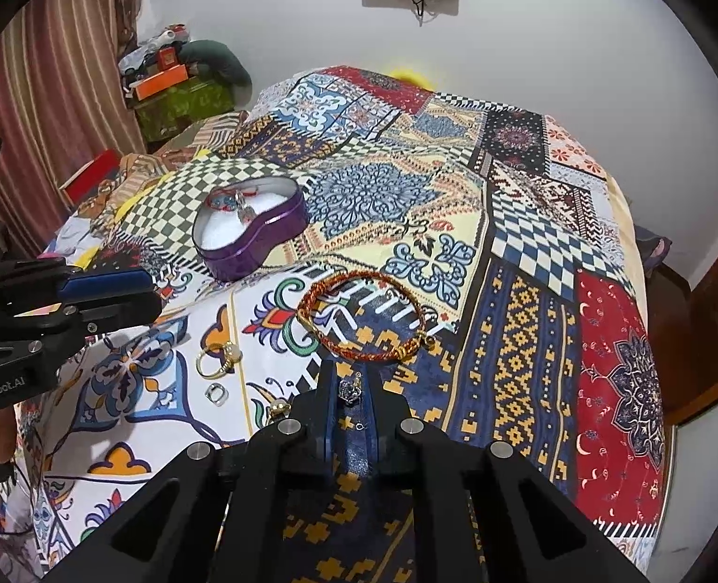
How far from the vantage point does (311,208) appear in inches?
10.08

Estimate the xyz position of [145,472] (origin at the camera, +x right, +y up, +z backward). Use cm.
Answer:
(-9.4, -8.1, -8.4)

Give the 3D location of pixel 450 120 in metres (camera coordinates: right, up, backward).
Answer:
(0.206, 0.376, -0.540)

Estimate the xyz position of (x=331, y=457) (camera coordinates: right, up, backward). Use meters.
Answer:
(-0.007, -0.045, -0.070)

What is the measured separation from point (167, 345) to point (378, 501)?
0.439ft

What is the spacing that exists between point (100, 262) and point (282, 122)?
36.4cm

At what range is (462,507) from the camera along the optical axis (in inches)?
1.86

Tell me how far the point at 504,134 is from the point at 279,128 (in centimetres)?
45.4

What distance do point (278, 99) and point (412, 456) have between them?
0.620 meters

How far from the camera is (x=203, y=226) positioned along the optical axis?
22.2 cm

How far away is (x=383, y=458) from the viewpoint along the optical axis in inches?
2.72

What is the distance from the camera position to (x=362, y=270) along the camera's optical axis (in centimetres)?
16.7

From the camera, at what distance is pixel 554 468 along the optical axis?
4.02 inches

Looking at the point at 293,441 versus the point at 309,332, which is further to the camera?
the point at 309,332

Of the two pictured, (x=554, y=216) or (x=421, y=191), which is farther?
(x=554, y=216)

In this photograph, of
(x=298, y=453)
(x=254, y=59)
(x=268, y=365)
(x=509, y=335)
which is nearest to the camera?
(x=298, y=453)

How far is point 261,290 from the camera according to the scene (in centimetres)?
16.3

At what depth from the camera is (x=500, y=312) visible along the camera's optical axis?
0.566ft

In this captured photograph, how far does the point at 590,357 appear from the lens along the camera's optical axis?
0.497 feet

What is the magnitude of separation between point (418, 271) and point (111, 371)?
204 mm

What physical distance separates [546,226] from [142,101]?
1.800 m

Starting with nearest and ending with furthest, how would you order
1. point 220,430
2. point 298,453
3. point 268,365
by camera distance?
point 298,453 < point 220,430 < point 268,365

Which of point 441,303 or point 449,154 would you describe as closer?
point 441,303
